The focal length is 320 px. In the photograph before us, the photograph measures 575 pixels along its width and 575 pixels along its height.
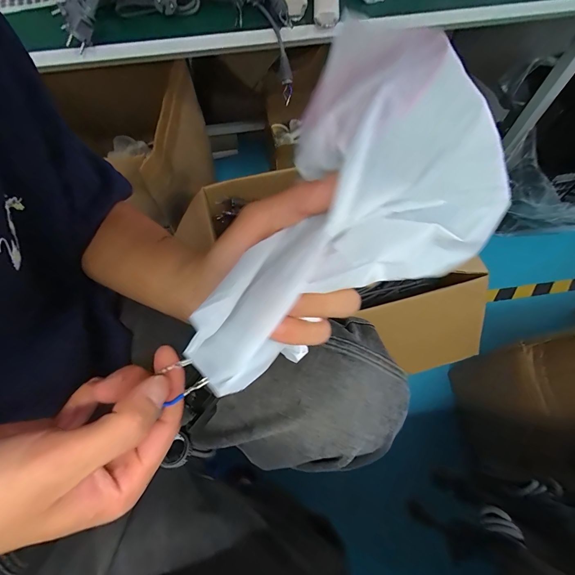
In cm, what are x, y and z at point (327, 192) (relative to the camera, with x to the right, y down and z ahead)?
(1.9, -4.6, 15.3)

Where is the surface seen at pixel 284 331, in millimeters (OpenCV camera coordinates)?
(-2, 23, 165)

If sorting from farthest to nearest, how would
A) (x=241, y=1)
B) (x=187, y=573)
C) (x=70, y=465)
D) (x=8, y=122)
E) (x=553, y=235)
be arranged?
(x=553, y=235)
(x=241, y=1)
(x=187, y=573)
(x=8, y=122)
(x=70, y=465)

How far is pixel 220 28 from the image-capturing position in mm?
512

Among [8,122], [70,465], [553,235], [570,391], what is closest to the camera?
[70,465]

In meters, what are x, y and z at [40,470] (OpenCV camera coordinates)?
(-0.102, 0.076, 0.130)

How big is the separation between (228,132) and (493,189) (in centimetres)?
134.8

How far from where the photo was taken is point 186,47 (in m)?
0.552

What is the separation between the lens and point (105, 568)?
0.340 metres

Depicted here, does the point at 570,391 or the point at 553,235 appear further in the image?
the point at 553,235

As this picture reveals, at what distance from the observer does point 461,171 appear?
5.72 inches

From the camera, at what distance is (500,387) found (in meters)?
0.784

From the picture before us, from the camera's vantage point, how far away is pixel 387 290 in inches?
27.32

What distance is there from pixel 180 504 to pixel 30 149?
403mm

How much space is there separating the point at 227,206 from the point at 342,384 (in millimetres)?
576

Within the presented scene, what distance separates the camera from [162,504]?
1.246ft

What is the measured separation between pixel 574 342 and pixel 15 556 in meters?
0.859

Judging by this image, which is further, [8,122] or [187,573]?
[187,573]

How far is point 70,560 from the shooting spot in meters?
0.324

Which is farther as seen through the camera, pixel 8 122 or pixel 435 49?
pixel 8 122

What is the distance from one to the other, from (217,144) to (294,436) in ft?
4.512

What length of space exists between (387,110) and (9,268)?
0.901 feet

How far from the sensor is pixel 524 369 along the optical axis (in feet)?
2.323
